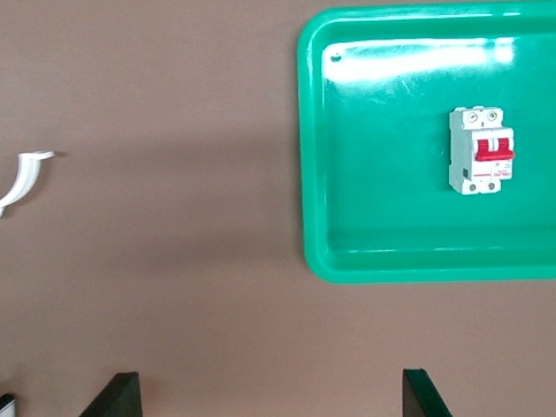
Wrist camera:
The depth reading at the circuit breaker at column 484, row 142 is 381 mm.
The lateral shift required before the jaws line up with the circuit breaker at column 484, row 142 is 170 mm to the right.
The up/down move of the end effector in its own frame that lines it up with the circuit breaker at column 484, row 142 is 97 mm up.
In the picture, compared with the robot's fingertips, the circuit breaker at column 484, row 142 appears higher.
